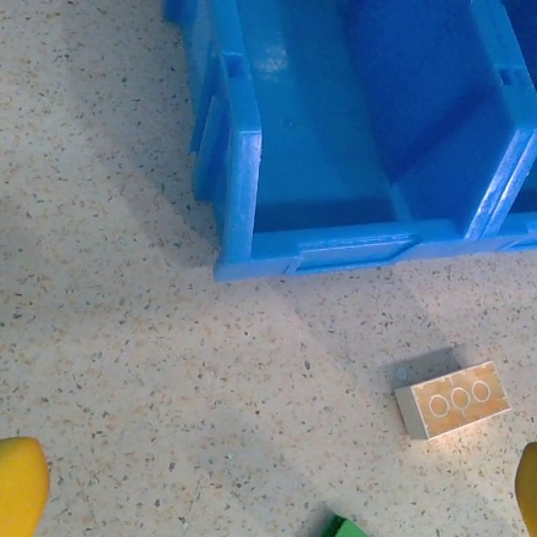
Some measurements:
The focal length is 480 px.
Suppose the image is cut in two down the middle and only the right piece is saved. Is the part of the bright blue plastic bin at (x=372, y=131) in the saved piece?
Answer:
Yes.
Gripper yanks the cream studded plastic brick at (x=439, y=405) sideways, camera view: which way does it go, right or left?
Answer:
Left.
